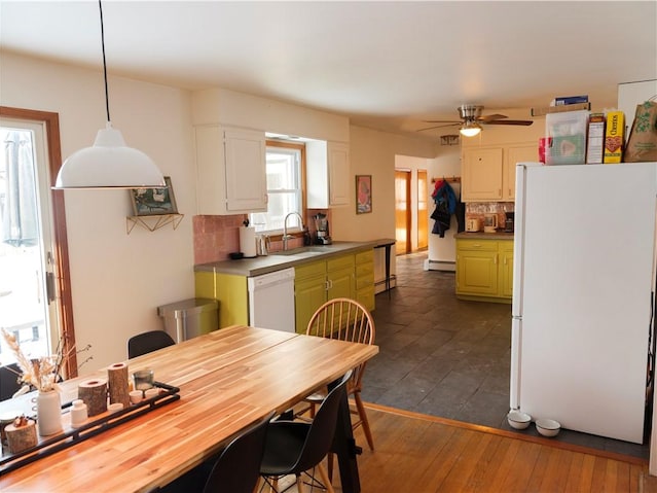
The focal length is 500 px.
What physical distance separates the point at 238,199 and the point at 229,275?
691 millimetres

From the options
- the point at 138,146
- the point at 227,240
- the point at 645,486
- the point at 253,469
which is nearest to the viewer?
the point at 253,469

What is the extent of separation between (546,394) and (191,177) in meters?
3.20

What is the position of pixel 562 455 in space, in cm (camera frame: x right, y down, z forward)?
(132, 118, 281)

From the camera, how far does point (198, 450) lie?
1566 millimetres

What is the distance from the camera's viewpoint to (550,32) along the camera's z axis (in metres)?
2.86

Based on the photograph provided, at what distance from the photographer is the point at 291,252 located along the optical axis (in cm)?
537

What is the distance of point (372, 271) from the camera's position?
6.14 meters

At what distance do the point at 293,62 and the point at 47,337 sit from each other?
2476 millimetres

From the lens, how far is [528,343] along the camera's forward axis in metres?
3.17

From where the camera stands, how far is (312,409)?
112 inches

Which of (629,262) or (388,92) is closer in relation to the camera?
(629,262)

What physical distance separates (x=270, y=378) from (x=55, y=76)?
99.6 inches

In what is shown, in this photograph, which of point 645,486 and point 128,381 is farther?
point 645,486

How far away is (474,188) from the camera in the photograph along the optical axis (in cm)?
705

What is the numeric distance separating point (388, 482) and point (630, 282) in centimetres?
177

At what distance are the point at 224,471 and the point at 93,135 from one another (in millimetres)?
2797

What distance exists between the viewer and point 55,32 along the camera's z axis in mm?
2629

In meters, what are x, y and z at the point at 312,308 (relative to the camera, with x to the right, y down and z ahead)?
(-0.16, 0.61, 4.91)

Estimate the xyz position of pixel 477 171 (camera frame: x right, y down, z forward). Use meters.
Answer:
(2.10, -1.06, 7.00)

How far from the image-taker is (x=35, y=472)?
1.46 m

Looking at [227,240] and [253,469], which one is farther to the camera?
[227,240]

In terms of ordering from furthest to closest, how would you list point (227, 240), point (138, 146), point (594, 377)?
1. point (227, 240)
2. point (138, 146)
3. point (594, 377)
